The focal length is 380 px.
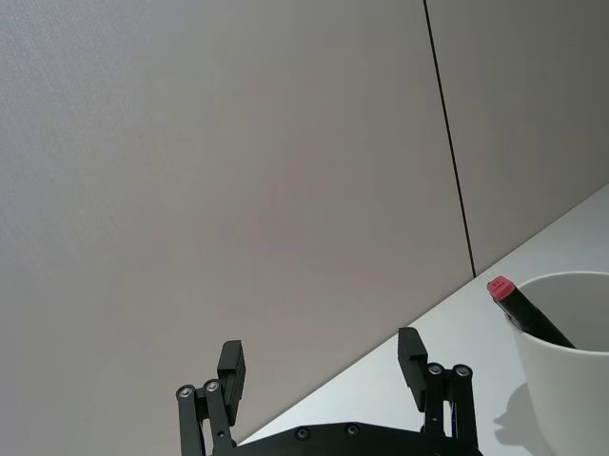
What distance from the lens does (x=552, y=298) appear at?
26.5 cm

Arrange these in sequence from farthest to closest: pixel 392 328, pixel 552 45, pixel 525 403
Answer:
pixel 552 45 → pixel 392 328 → pixel 525 403

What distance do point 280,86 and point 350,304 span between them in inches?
9.16

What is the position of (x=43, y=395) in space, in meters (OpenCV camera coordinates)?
(-0.193, 0.127, 0.273)

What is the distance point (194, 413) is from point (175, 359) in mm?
188

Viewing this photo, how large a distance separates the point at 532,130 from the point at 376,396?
427mm

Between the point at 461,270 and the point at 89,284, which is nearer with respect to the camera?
the point at 89,284

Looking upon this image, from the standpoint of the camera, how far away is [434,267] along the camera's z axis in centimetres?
46.3

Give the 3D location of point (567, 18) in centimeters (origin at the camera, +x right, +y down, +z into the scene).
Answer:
(37.8, -29.5, 53.7)

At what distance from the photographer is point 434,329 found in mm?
429

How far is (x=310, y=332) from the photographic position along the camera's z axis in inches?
15.10

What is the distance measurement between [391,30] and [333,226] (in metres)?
0.214

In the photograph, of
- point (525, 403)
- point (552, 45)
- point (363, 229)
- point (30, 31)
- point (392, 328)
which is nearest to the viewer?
point (30, 31)

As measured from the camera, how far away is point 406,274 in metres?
0.441

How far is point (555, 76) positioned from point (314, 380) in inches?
21.25

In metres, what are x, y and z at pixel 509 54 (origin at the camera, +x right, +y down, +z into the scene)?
(0.266, -0.220, 0.486)

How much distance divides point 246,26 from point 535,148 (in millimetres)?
447

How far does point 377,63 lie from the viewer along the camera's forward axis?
1.263 ft

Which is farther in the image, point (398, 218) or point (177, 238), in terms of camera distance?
point (398, 218)

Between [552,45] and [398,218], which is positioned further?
[552,45]

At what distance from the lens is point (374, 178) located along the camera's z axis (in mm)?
400

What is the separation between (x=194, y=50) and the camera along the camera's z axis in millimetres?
296

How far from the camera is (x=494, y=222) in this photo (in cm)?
51.3
